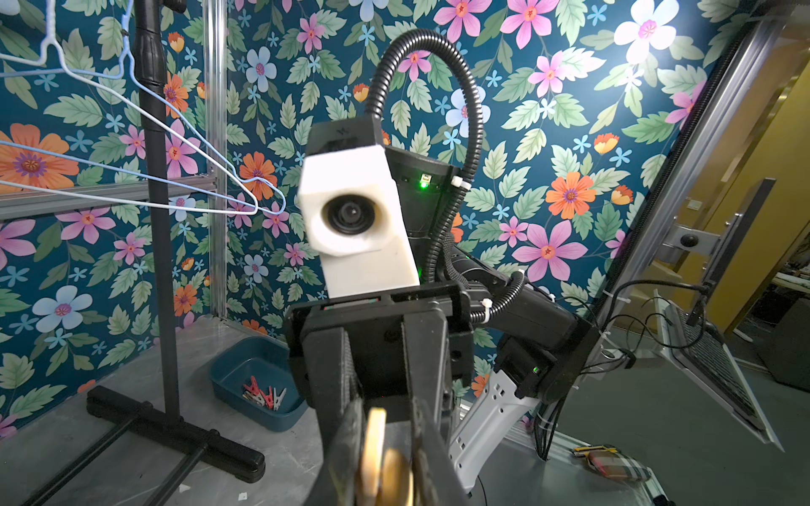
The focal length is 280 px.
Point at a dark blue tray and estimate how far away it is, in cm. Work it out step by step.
Position in the image: (228, 372)
Opposite edges: (241, 340), (271, 430)
Apparent size = √((271 − 241)² + (430 − 340)²) = 95 px
Real size ≈ 24.2 cm
Depth = focal length × real size / apparent size = 280 × 24.2 / 95 = 71.3 cm
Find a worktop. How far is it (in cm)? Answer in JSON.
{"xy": [110, 421], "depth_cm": 56.7}
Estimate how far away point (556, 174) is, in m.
0.564
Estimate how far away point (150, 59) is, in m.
0.327
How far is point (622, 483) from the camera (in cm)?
69.9
